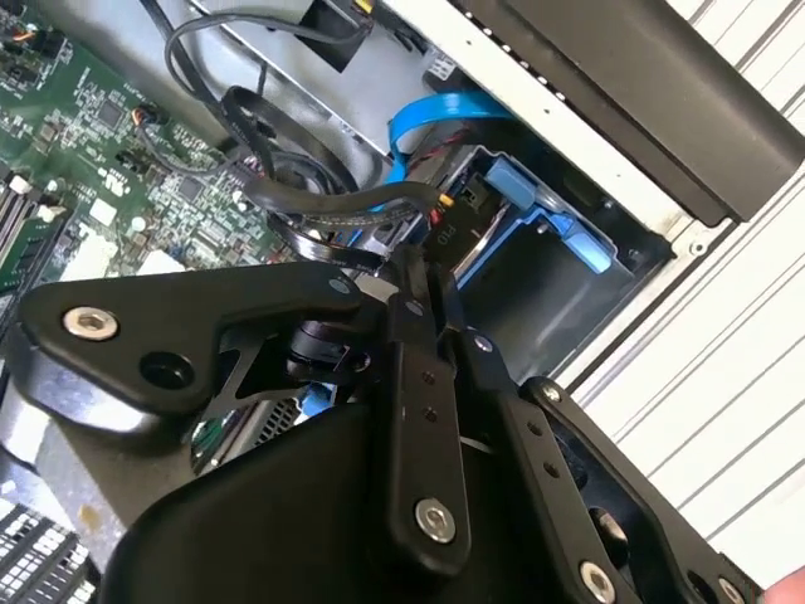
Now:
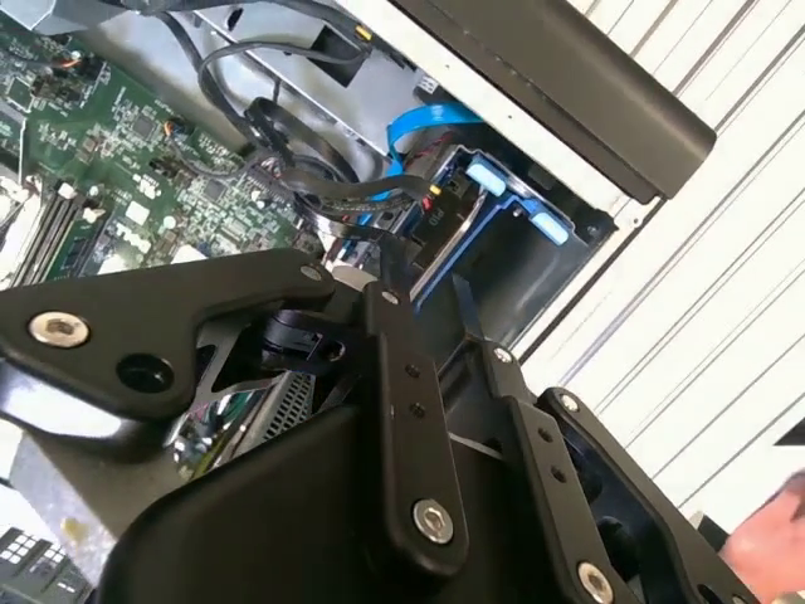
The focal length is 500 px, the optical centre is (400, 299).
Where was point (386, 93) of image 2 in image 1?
[388, 80]
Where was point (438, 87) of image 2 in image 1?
[455, 71]
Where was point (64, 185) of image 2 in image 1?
[16, 178]
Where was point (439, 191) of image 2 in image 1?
[451, 203]
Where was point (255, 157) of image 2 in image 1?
[238, 154]
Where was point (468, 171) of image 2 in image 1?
[488, 178]
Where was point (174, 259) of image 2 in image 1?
[144, 265]
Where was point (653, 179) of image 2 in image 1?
[724, 195]
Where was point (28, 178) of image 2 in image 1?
out of view
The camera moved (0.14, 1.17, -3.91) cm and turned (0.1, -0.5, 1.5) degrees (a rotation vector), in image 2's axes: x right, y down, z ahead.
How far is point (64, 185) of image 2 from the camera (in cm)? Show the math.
In image 1: (16, 178)
Lens distortion: small
With the camera's turn undone = (16, 178) rotated by (-0.1, 0.5, -1.5) degrees = (20, 190)
Disparity in x = 20 - 64 = -44 px
Pixels from centre = 20 - 400 = -380 px
Depth = (focal length · move right - pixels from centre · move ahead) / disparity = (500 · 0.14 - (-380) · (-3.91)) / (-44) = (70 - 1485.8) / (-44) = -1415.8 / (-44) = 32.2 cm
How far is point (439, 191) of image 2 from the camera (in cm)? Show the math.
In image 1: (451, 203)
Lens distortion: small
With the camera's turn undone = (451, 203) rotated by (-0.1, 0.5, -1.5) degrees = (453, 202)
Disparity in x = 453 - 439 = 14 px
Pixels from centre = 453 - 400 = 53 px
Depth = (focal length · move right - pixels from centre · move ahead) / disparity = (500 · 0.14 - 53 · (-3.91)) / 14 = (70 - (-207.23)) / 14 = 277.23 / 14 = 19.8 cm
